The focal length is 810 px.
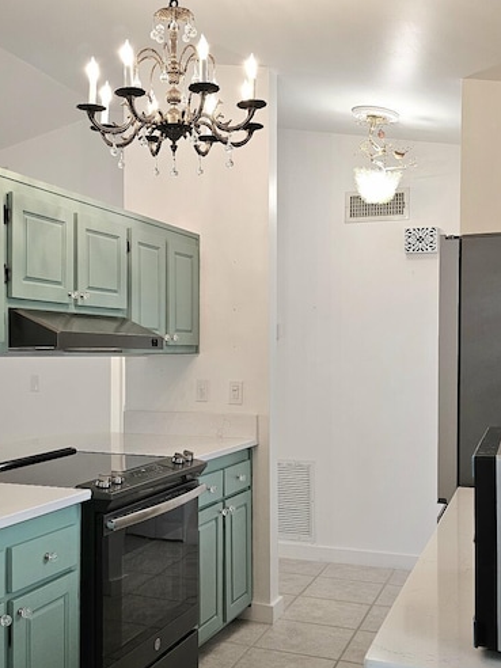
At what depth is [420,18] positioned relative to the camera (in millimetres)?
3094

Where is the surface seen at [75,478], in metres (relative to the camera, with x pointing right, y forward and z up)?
(-0.62, 2.80, -0.51)

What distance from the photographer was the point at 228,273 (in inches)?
165

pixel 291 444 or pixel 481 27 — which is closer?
pixel 481 27

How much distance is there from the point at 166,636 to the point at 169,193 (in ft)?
7.43

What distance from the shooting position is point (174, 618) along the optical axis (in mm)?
3075

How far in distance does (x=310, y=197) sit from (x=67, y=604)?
3504 millimetres

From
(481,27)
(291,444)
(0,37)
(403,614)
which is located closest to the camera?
(403,614)

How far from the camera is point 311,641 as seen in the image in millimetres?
3794

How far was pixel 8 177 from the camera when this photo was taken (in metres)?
2.77

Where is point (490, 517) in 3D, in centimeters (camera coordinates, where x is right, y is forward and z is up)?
(36, 122, -27)

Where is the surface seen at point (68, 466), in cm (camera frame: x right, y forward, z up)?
(-72, 312, -52)

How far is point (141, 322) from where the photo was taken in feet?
12.1

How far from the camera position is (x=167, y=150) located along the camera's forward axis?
4.19 meters

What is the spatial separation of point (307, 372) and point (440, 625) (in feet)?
12.8

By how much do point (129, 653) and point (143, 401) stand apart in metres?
1.80

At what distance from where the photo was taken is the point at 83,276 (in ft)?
10.7

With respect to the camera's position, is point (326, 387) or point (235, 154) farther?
point (326, 387)

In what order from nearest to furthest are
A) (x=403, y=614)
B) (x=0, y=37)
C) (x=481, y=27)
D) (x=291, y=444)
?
(x=403, y=614) → (x=481, y=27) → (x=0, y=37) → (x=291, y=444)

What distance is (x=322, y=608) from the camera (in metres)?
4.29

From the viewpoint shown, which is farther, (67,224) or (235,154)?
(235,154)

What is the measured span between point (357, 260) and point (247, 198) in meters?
1.31

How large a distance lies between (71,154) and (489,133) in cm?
317
